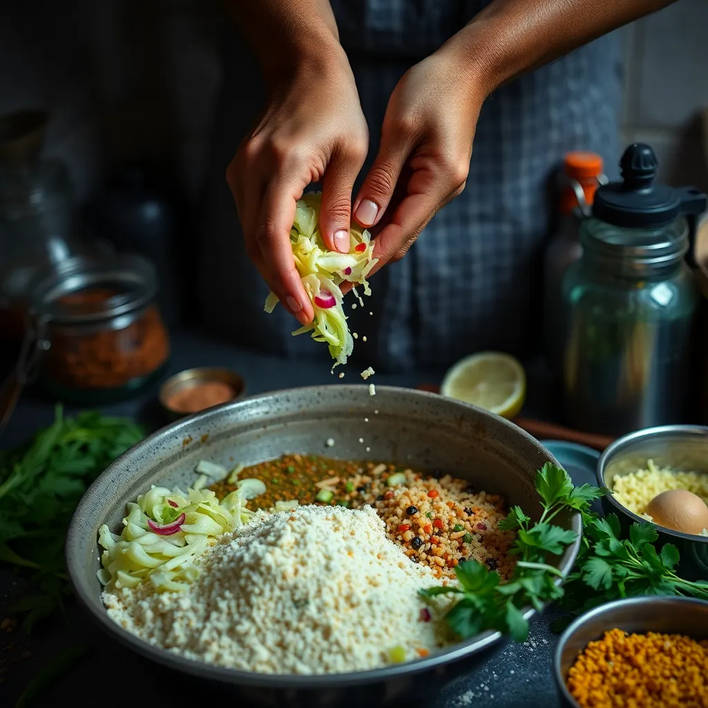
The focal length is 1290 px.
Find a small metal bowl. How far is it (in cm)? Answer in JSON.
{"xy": [195, 381], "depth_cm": 102.4}
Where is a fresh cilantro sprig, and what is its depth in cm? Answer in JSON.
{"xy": [529, 566], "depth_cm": 70.5}
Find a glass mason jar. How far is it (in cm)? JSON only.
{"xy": [628, 328], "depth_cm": 91.1}
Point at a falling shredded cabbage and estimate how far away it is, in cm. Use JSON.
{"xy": [327, 275], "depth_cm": 79.0}
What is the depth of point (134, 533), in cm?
77.7
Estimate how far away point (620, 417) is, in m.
0.94
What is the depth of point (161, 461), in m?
0.82
